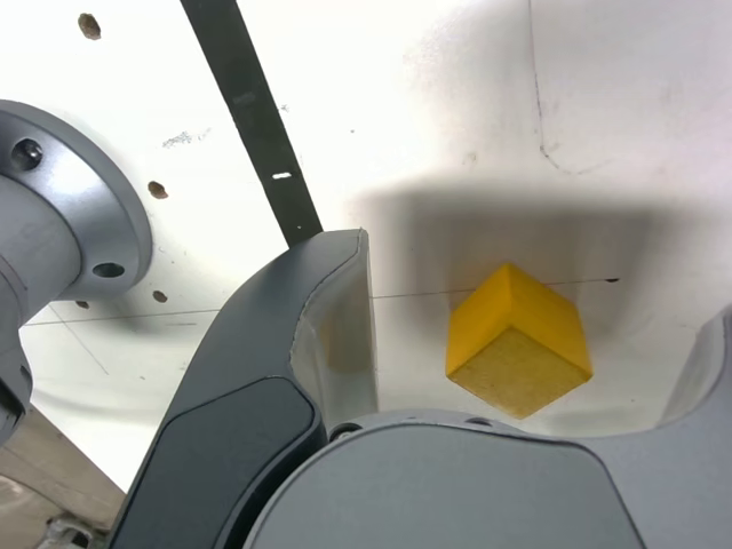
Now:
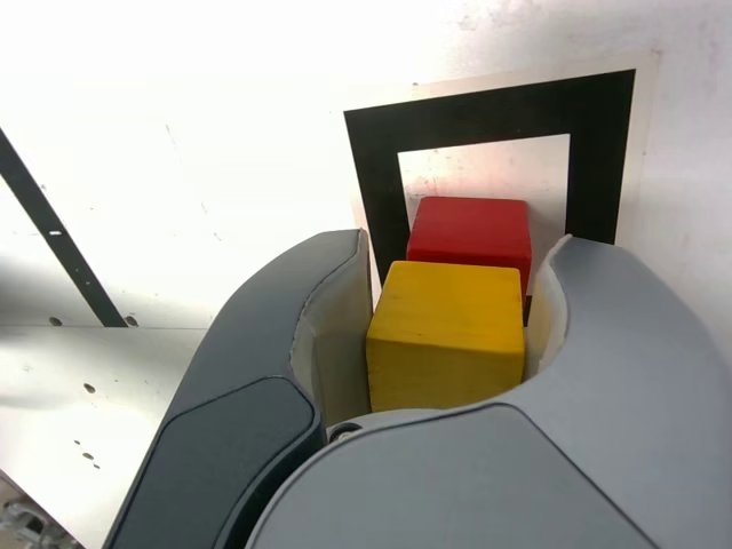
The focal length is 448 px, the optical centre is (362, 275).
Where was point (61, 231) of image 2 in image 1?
[291, 172]
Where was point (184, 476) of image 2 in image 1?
on the gripper
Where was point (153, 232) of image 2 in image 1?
[441, 157]
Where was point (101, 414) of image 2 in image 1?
hidden
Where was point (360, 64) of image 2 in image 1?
out of view
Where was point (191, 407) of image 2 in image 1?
on the gripper
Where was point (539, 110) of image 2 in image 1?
out of view
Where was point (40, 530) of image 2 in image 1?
[85, 544]
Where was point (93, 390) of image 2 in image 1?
hidden
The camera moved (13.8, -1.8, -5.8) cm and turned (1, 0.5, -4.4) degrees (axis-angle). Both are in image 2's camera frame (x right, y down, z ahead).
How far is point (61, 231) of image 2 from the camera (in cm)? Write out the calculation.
Same point in image 1: (291, 172)
Lens distortion: small
Corrected for the turn = (291, 172) rotated by (-1, -0.5, 4.4) degrees = (295, 175)
Shift in x = 295 - 61 = 234 px
Pixels from centre = 295 - 362 = -67 px
Depth = (focal length · move right - pixels from centre · move ahead) / shift = (448 · 13.8 - (-67) · (-5.8)) / 234 = (6182.4 - 388.6) / 234 = 5793.8 / 234 = 24.8 cm
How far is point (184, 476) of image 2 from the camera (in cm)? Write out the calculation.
Same point in image 1: it moves with the camera, so can't triangulate
Depth by eye ≈ 6.2 cm
